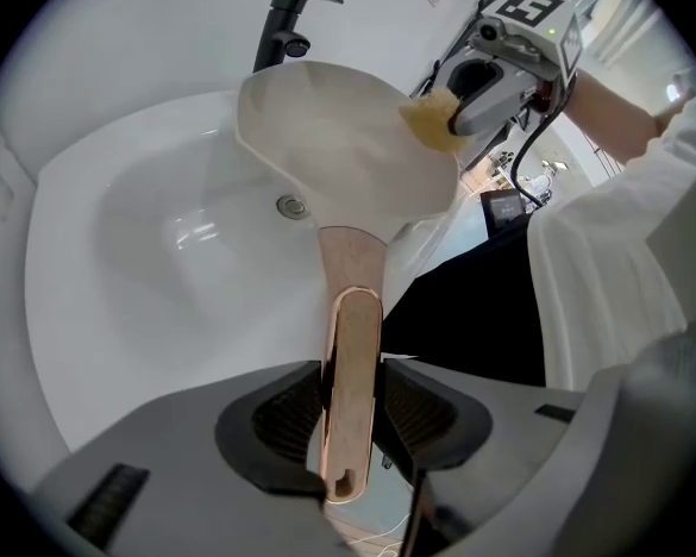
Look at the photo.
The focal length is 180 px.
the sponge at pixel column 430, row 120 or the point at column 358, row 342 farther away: The sponge at pixel column 430, row 120
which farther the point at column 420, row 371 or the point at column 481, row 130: The point at column 481, row 130
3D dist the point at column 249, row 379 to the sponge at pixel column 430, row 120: 8.8 inches
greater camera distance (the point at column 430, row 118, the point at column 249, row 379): The point at column 430, row 118
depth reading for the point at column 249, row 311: 8.7 inches
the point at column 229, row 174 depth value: 9.6 inches
